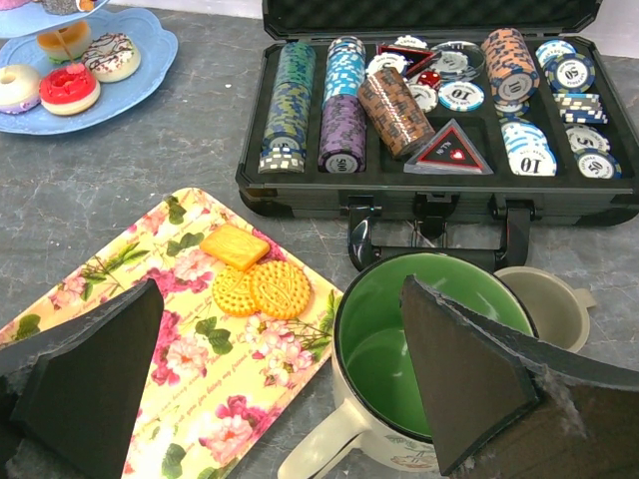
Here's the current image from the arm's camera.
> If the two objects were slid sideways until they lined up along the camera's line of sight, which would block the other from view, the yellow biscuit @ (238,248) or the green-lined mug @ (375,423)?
the green-lined mug
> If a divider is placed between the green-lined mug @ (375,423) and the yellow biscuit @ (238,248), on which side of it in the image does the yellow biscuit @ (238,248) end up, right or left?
left
